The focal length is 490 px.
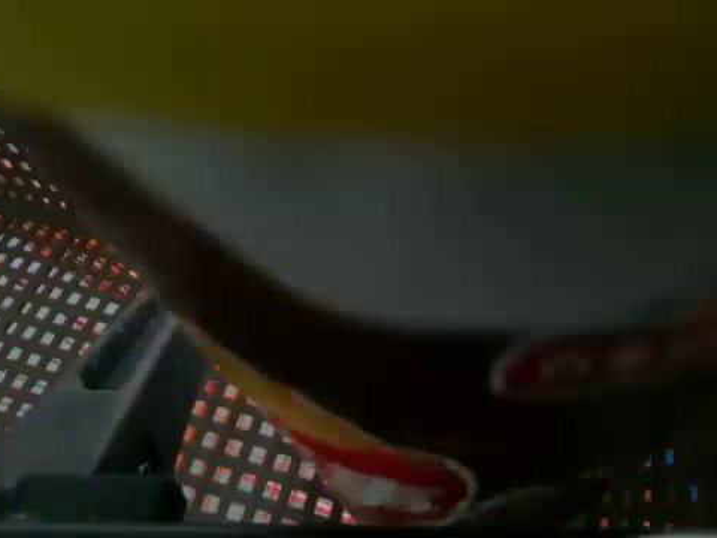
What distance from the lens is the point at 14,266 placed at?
255mm

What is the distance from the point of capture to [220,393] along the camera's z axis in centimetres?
21.0

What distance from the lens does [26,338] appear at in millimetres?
233

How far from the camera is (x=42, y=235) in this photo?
26.0 centimetres

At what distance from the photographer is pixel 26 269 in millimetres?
251

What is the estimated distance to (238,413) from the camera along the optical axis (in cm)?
20.6

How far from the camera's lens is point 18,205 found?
259 millimetres

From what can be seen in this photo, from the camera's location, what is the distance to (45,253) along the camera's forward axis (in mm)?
256

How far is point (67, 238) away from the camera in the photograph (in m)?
0.26
